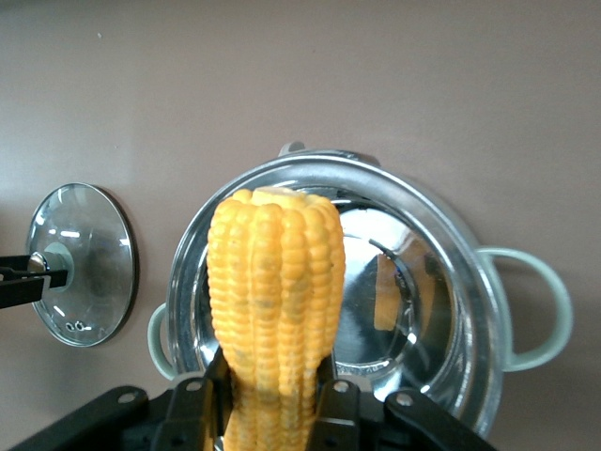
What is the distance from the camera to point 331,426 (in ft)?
0.302

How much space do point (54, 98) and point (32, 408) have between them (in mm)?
489

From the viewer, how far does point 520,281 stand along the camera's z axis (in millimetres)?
306

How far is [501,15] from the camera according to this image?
31.1 cm

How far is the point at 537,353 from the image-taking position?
19.7cm

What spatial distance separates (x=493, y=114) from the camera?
313mm

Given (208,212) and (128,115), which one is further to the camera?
(128,115)

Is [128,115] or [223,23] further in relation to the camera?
[128,115]

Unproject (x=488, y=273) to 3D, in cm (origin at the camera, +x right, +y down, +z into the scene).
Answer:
(10.1, 2.5, 19.7)

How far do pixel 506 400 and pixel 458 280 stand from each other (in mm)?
184

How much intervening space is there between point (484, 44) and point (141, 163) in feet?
1.355

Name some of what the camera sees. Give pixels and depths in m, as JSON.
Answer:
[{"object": "corn", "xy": [272, 291], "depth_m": 0.117}]

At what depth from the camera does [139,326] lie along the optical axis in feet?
1.575

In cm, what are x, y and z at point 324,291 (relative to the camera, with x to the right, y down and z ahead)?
(0.7, 2.1, 12.1)

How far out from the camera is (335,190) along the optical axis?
250 mm

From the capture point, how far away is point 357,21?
14.24 inches

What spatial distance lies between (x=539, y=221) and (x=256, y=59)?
32.7cm

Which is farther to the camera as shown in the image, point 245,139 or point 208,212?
point 245,139
